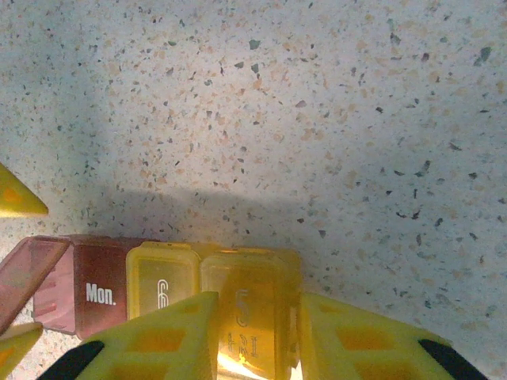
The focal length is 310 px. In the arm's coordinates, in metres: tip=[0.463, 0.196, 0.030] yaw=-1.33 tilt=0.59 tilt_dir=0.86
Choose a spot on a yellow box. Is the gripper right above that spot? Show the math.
Yellow box: pixel (256, 281)
Spot straight below the gripper: (259, 308)
Gap right in the image: about 0.000 m
Gap up in the image: about 0.009 m
Image right, in the arm's axes = (cos(yaw), sin(yaw)) = (cos(-1.33), sin(-1.33)) = (0.238, -0.971)
Image up, in the arm's axes = (-sin(yaw), cos(yaw)) = (0.971, 0.238)
Move = gap right * image right + gap up * image up = 0.000 * (0.238, -0.971) + 0.009 * (0.971, 0.238) = (0.009, 0.002) m
New position = tip + move = (0.463, 0.196) + (0.009, 0.002) = (0.472, 0.198) m
Distance to move = sqrt(0.009^2 + 0.002^2) = 0.009 m
Lined up (within 0.02 m)? 0.009 < 0.02, so yes
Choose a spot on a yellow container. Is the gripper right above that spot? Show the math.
Yellow container: pixel (162, 269)
Spot straight below the gripper: (259, 308)
Gap right in the image: about -0.033 m
Gap up in the image: about 0.010 m
Image right, in the arm's axes = (cos(yaw), sin(yaw)) = (cos(-1.33), sin(-1.33)) = (0.238, -0.971)
Image up, in the arm's axes = (-sin(yaw), cos(yaw)) = (0.971, 0.238)
Move = gap right * image right + gap up * image up = -0.033 * (0.238, -0.971) + 0.010 * (0.971, 0.238) = (0.002, 0.034) m
New position = tip + move = (0.463, 0.196) + (0.002, 0.034) = (0.465, 0.230) m
Distance to move = sqrt(0.002^2 + 0.034^2) = 0.034 m
Lined up (within 0.02 m)? 0.034 >= 0.02, so no
